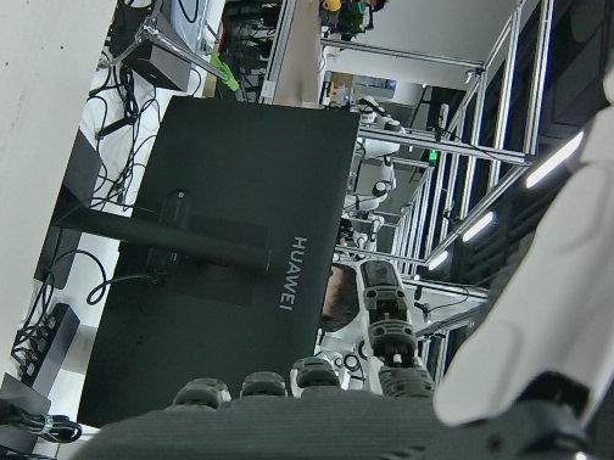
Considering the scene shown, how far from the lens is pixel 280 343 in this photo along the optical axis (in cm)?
76.4

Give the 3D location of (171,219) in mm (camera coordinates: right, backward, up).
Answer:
(-201, -827, 15)

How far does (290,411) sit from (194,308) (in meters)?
0.693

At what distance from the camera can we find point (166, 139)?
899 millimetres

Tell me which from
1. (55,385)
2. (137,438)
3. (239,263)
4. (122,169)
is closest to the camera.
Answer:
(137,438)

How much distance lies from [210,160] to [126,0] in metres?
0.320

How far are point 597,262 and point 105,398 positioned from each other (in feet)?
2.542

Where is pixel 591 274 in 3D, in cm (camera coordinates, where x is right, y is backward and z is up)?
(5.3, -10.9, -0.8)

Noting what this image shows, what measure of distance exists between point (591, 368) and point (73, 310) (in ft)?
2.965

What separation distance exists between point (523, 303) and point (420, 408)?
0.097ft

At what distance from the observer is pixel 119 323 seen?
2.612 feet

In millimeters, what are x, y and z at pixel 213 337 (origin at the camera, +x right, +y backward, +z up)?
(-129, -774, -150)

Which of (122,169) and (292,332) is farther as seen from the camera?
(122,169)

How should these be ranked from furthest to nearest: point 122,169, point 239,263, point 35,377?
point 122,169 > point 35,377 > point 239,263

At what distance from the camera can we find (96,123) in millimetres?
902

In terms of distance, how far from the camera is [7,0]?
522 mm

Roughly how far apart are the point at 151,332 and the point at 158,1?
1.731 ft

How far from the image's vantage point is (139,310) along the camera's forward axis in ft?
2.620

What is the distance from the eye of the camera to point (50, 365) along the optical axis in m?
0.845

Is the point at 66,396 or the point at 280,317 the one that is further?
the point at 66,396

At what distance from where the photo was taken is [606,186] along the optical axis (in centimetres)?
11.2

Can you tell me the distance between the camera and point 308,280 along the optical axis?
2.601ft

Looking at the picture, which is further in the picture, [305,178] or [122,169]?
[122,169]
